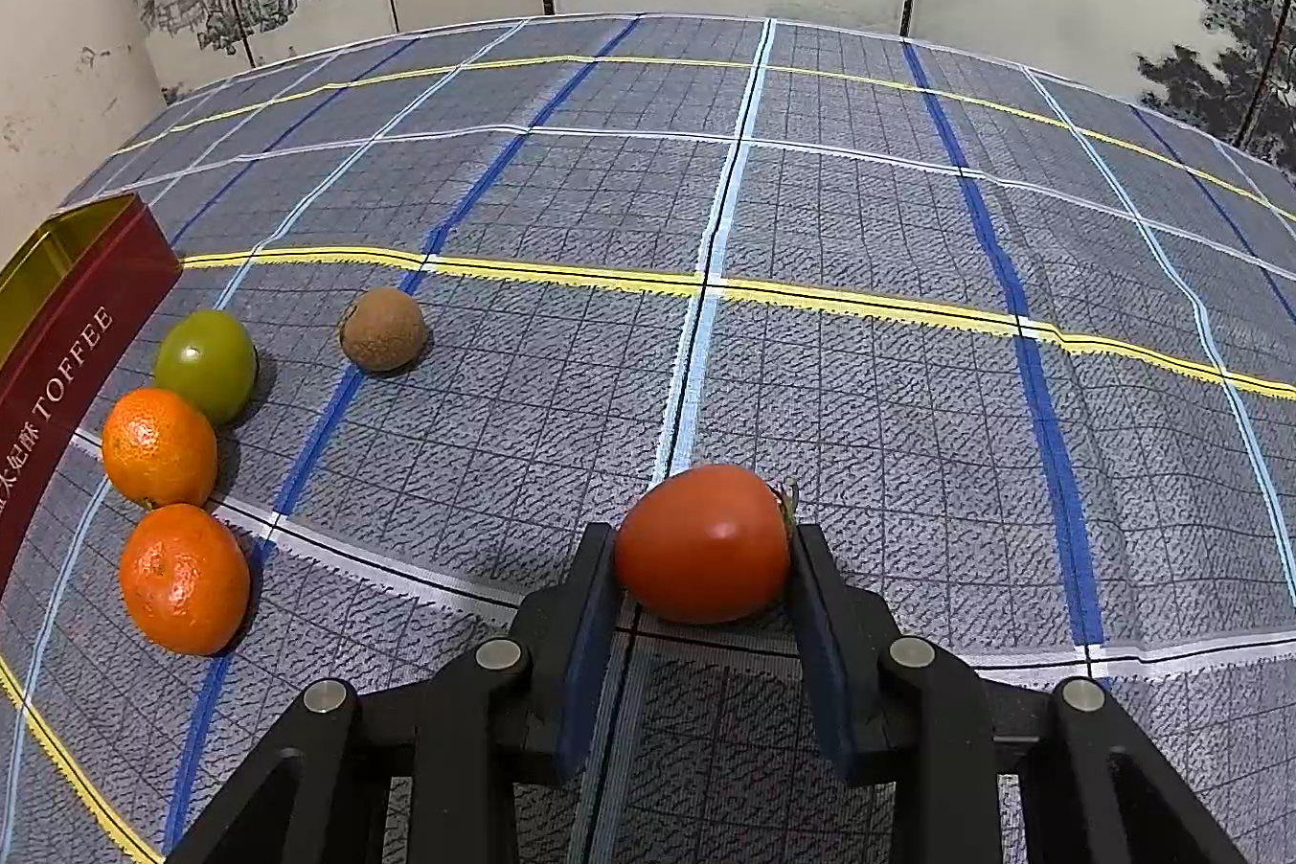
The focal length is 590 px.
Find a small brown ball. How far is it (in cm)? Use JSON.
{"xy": [381, 331], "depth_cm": 15.0}
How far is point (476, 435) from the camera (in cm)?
15.0
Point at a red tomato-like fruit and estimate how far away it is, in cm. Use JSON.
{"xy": [701, 547], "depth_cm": 10.1}
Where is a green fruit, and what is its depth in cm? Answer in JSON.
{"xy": [206, 361], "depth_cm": 13.1}
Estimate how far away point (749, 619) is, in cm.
11.9
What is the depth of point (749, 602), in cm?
10.4
